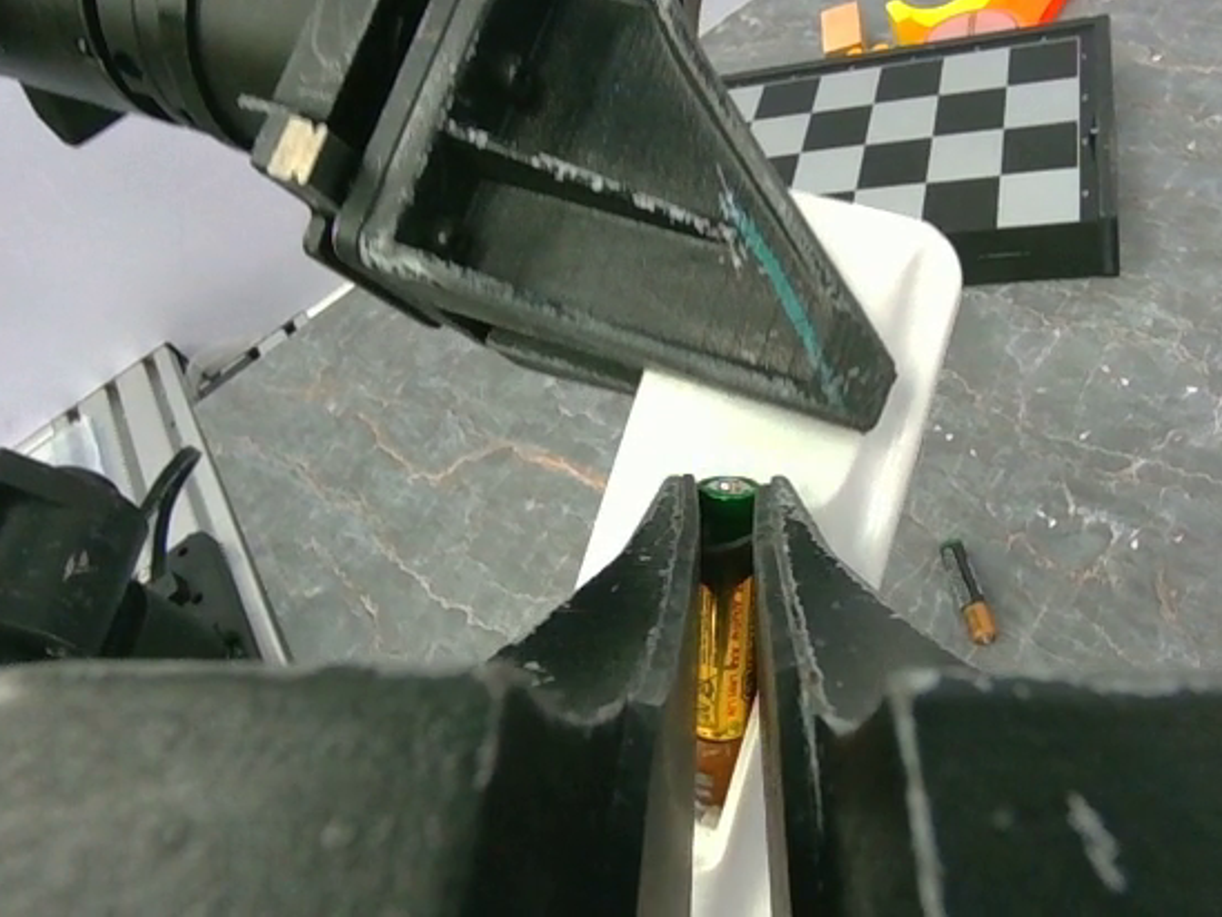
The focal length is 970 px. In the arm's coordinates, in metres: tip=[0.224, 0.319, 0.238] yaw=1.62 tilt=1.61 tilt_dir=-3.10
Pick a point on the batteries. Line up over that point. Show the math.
Batteries: pixel (720, 628)
Where the gripper would land: (948, 881)
Gap right in the image ≈ -0.001 m
Gap up in the image ≈ -0.023 m (measured in the arm's xy plane; from this camera angle, the point appears above the landing spot)
Image right, in the arm's axes = (cos(yaw), sin(yaw)) = (cos(1.62), sin(1.62)) = (-0.049, 0.999)
Image up, in the arm's axes = (-sin(yaw), cos(yaw)) = (-0.999, -0.049)
Move = gap right × image right + gap up × image up = -0.001 × (-0.049, 0.999) + (-0.023) × (-0.999, -0.049) = (0.023, 0.000) m
New position = tip + move = (0.224, 0.319) + (0.023, 0.000) = (0.247, 0.319) m
Length of the move = √(0.023² + 0.000²) = 0.023 m
Lined up already (within 0.02 m)? 0.023 ≥ 0.02, so no
